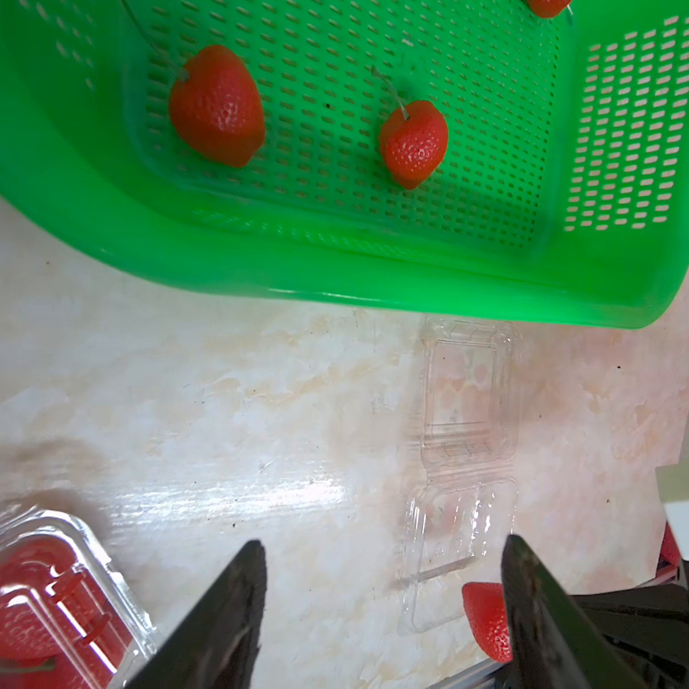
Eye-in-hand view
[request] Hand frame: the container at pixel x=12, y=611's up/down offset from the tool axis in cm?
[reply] 6.3 centimeters down
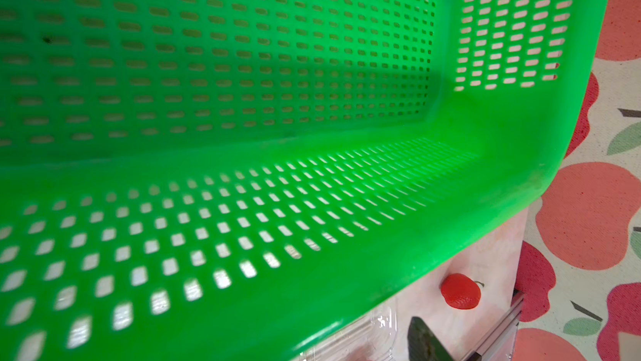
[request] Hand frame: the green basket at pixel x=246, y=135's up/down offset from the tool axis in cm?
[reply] 4.8 centimeters up
